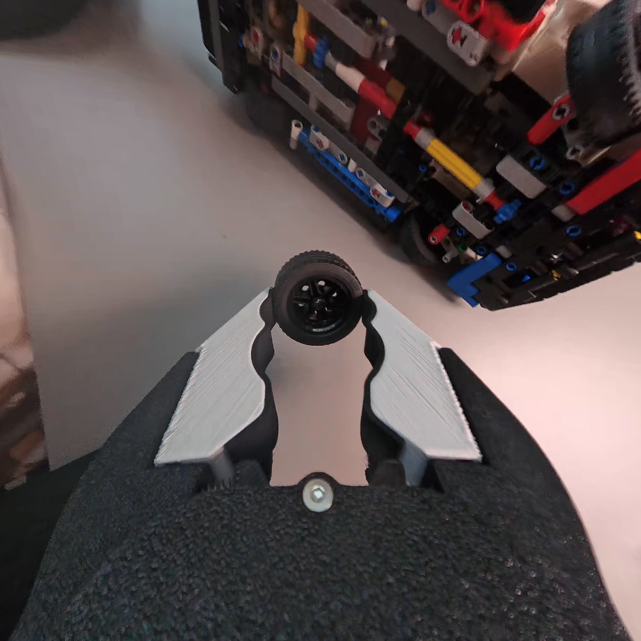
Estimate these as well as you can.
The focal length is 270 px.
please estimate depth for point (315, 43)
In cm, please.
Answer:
14.4 cm
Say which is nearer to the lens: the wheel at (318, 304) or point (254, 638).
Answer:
point (254, 638)
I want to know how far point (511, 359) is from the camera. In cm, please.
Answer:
19.6 cm
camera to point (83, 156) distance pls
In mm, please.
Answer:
212 mm
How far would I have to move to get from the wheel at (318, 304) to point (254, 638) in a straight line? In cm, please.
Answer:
10.6 cm
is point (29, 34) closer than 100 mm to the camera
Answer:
no
